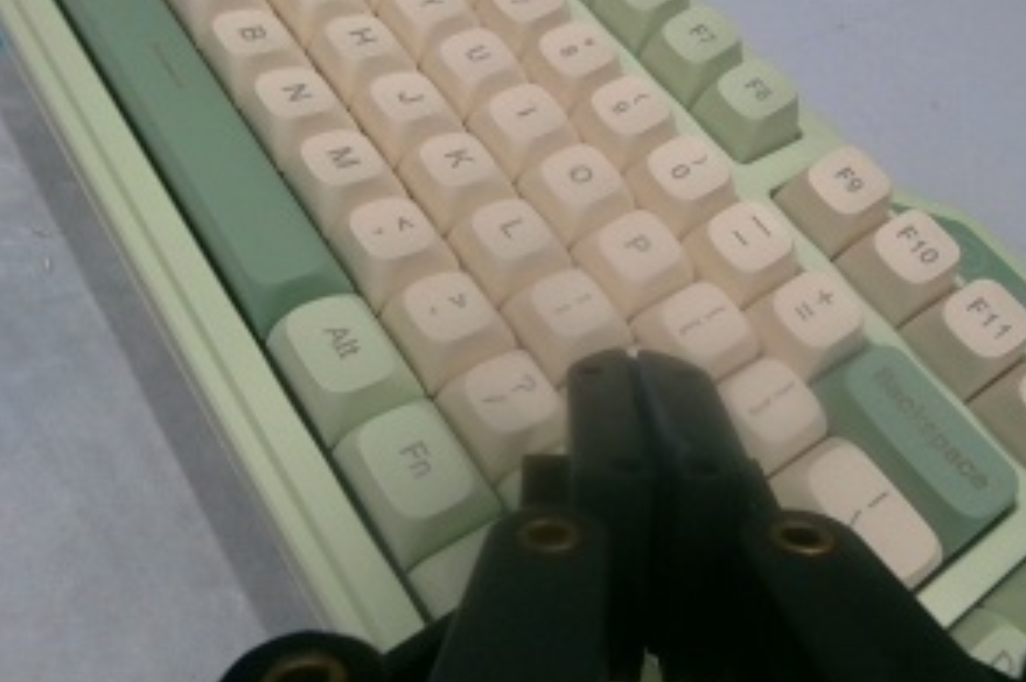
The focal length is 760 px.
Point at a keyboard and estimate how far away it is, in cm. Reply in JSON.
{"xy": [449, 183], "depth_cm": 14.0}
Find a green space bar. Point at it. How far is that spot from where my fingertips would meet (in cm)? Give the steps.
Where the fingertips would meet: at (629, 453), depth ≈ 11.2 cm
Green space bar: at (267, 253), depth ≈ 12.7 cm
Ahead = object depth - fingertip depth = 12.7 - 11.2 = 1.5 cm
Right of the fingertips ≈ -5.9 cm
Down from the fingertips ≈ -3.2 cm
Total distance = √(ahead² + right² + down²) = √(1.5² + (-5.9)² + (-3.2)²) = 6.9 cm
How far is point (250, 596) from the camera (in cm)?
12.7
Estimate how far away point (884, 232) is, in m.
0.146
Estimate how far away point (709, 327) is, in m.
0.134
